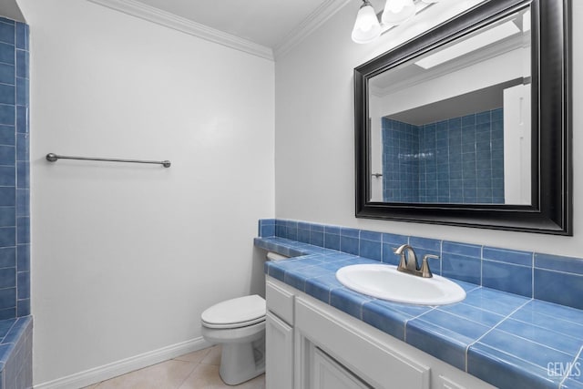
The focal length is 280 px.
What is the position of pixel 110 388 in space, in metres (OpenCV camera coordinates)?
(-1.05, 1.13, 1.63)

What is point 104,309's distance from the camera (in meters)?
1.71

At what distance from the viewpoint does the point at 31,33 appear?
1.52 metres

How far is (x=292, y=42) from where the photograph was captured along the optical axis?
7.02 feet

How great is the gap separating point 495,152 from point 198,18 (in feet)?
6.45

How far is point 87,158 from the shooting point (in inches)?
64.3

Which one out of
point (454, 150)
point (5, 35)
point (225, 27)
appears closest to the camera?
point (454, 150)

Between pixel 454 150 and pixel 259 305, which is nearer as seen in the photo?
pixel 454 150

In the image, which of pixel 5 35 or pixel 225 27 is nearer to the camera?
pixel 5 35

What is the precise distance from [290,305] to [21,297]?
56.4 inches

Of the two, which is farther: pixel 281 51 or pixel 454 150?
pixel 281 51

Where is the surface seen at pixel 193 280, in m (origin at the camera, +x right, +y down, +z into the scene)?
(-0.70, 0.61, 2.01)

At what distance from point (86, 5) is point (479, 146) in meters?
2.23

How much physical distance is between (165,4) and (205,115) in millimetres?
708

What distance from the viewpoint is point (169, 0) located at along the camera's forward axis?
5.76 feet

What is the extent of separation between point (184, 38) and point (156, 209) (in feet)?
3.97

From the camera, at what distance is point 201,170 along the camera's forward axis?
2.04 meters

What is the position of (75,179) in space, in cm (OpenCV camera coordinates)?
(-125, -8, 162)

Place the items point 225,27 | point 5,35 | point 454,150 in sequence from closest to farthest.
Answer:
point 454,150 < point 5,35 < point 225,27

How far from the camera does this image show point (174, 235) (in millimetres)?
1931

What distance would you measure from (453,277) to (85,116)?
2.10 metres

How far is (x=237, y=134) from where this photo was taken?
2.20 metres

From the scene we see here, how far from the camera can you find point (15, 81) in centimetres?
146
